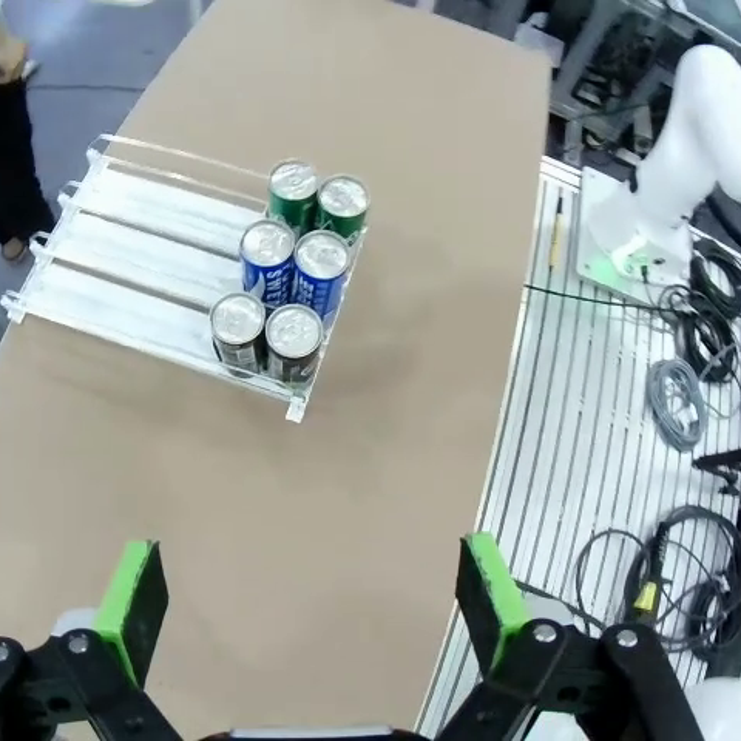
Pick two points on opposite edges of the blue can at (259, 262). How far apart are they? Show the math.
Real span ≈ 4.8 cm
Endpoints: (241, 261), (292, 265)
Apparent span = √((292 − 241)² + (265 − 261)²) = 51 px
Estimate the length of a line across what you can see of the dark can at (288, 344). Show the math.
Real span ≈ 4.9 cm
Endpoints: (267, 344), (321, 344)
Apparent span = 321 − 267 = 54 px
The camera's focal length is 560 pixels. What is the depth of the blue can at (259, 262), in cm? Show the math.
Distance from the camera = focal length × real span ÷ apparent span = 560 × 4.8 ÷ 51 = 52.7 cm
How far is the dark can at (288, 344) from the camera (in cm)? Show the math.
Distance from the camera = focal length × real span ÷ apparent span = 560 × 4.9 ÷ 54 = 50.8 cm
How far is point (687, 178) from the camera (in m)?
0.633
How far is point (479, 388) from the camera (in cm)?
63.1
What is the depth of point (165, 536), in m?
0.561
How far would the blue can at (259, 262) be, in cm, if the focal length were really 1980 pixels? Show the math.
Distance from the camera = focal length × real span ÷ apparent span = 1980 × 4.8 ÷ 51 = 186.4 cm
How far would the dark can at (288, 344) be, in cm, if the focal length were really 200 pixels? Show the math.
Distance from the camera = focal length × real span ÷ apparent span = 200 × 4.9 ÷ 54 = 18.1 cm
